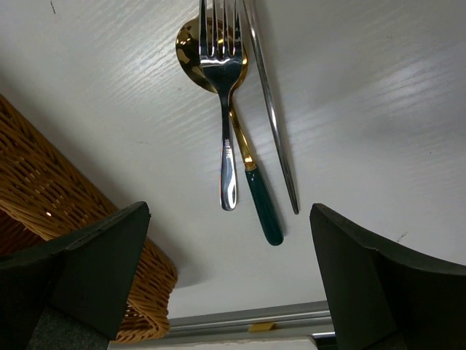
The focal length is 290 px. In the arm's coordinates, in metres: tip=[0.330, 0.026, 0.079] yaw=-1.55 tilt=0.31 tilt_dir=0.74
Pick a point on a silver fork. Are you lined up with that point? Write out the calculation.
Silver fork: pixel (220, 61)
Where the gripper would land: (251, 144)
Error right in the picture ≈ -0.016 m
Error up in the picture ≈ 0.059 m
Picture right, in the arm's axes = (cos(yaw), sin(yaw)) = (cos(-1.55), sin(-1.55)) = (0.021, -1.000)
Picture up, in the arm's axes = (-sin(yaw), cos(yaw)) = (1.000, 0.021)
Move = error right · picture right + error up · picture up = -0.016 · (0.021, -1.000) + 0.059 · (1.000, 0.021) = (0.059, 0.017) m
New position = tip + move = (0.330, 0.026) + (0.059, 0.017) = (0.389, 0.043) m
Length of the move = √(0.059² + 0.017²) = 0.061 m
Lined up (within 0.02 m)? 0.061 ≥ 0.02, so no
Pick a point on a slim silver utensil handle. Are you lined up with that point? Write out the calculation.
Slim silver utensil handle: pixel (227, 163)
Where the gripper would land: (251, 144)
Error right in the picture ≈ -0.017 m
Error up in the picture ≈ -0.018 m
Picture right, in the arm's axes = (cos(yaw), sin(yaw)) = (cos(-1.55), sin(-1.55)) = (0.021, -1.000)
Picture up, in the arm's axes = (-sin(yaw), cos(yaw)) = (1.000, 0.021)
Move = error right · picture right + error up · picture up = -0.017 · (0.021, -1.000) + (-0.018) · (1.000, 0.021) = (-0.018, 0.017) m
New position = tip + move = (0.330, 0.026) + (-0.018, 0.017) = (0.312, 0.043) m
Length of the move = √((-0.018)² + 0.017²) = 0.025 m
Lined up (within 0.02 m)? 0.025 ≥ 0.02, so no
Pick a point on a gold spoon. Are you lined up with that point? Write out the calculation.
Gold spoon: pixel (188, 34)
Where the gripper would land: (251, 144)
Error right in the picture ≈ -0.034 m
Error up in the picture ≈ 0.073 m
Picture right, in the arm's axes = (cos(yaw), sin(yaw)) = (cos(-1.55), sin(-1.55)) = (0.021, -1.000)
Picture up, in the arm's axes = (-sin(yaw), cos(yaw)) = (1.000, 0.021)
Move = error right · picture right + error up · picture up = -0.034 · (0.021, -1.000) + 0.073 · (1.000, 0.021) = (0.072, 0.036) m
New position = tip + move = (0.330, 0.026) + (0.072, 0.036) = (0.402, 0.062) m
Length of the move = √(0.072² + 0.036²) = 0.080 m
Lined up (within 0.02 m)? 0.080 ≥ 0.02, so no
